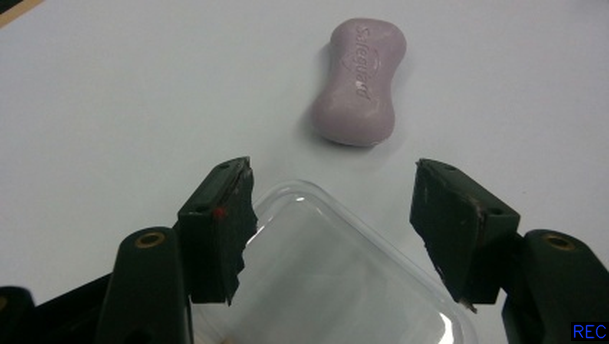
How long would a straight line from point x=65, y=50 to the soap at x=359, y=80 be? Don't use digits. Twenty-four centimetres.
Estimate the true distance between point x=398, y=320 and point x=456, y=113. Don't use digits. Fourteen centimetres.
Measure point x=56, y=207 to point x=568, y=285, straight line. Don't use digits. Twenty-five centimetres.
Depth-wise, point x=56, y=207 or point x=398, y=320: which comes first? Point x=398, y=320.
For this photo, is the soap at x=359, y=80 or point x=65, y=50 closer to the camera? The soap at x=359, y=80.
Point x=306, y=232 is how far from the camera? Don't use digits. Eighteen centimetres.
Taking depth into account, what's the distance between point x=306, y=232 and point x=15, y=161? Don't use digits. Twenty-one centimetres.
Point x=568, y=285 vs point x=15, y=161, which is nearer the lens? Point x=568, y=285.
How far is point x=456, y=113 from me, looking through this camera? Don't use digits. Twenty-one centimetres.
